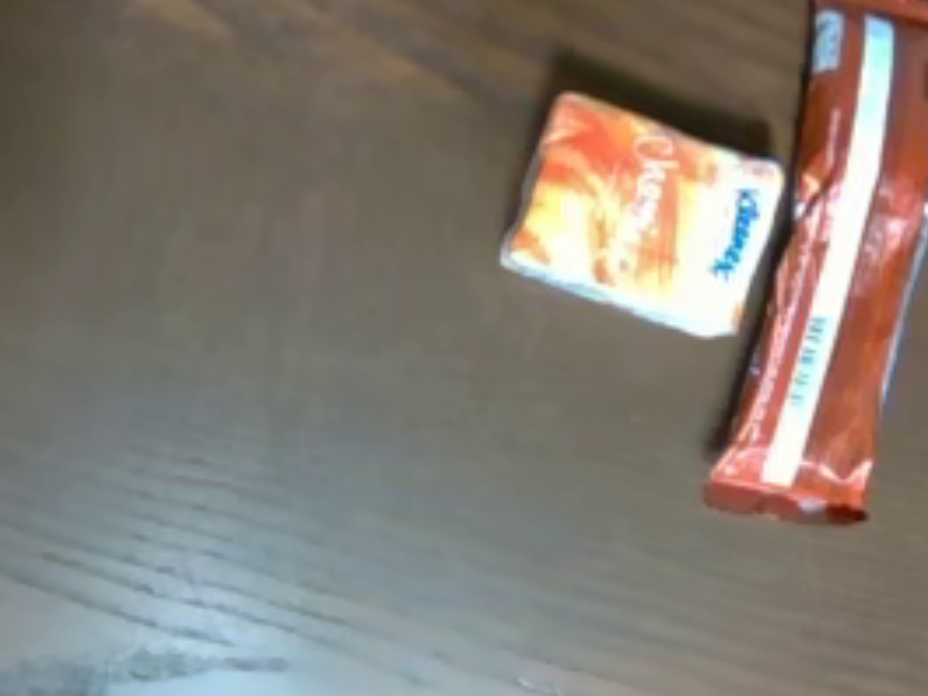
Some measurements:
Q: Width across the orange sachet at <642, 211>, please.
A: 74 millimetres.
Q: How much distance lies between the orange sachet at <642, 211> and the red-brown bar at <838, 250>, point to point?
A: 62 millimetres.
